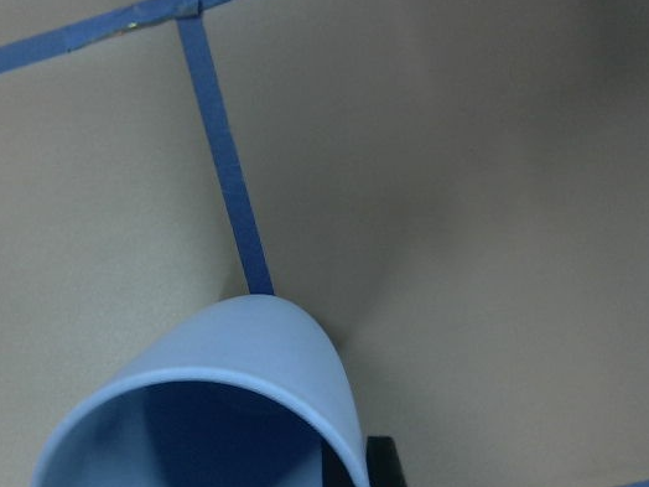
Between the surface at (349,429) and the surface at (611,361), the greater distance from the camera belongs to the surface at (611,361).
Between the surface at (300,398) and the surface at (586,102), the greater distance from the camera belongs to the surface at (586,102).
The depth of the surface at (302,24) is 8.7 inches.
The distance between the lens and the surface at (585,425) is 9.3 inches.
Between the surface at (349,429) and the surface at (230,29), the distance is 6.2 inches.
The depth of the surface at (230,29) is 8.7 inches.
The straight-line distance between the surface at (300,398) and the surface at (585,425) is 6.4 inches.
